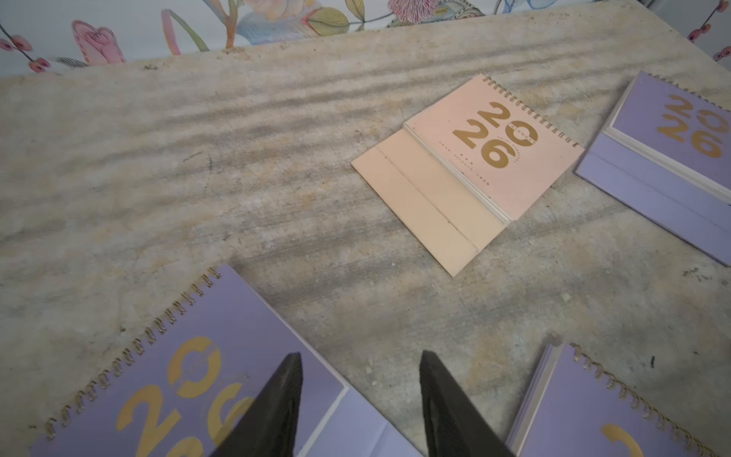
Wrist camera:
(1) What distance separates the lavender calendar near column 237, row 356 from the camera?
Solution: around 18.8 centimeters
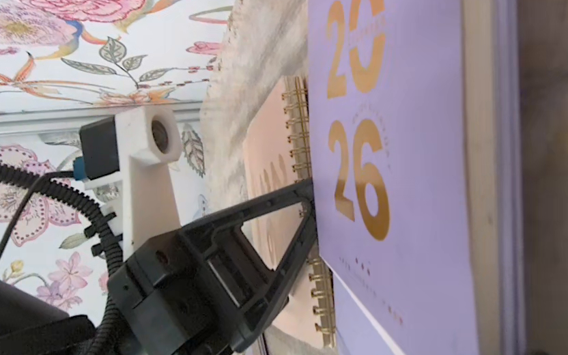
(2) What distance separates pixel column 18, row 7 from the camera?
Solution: around 50.1 centimeters
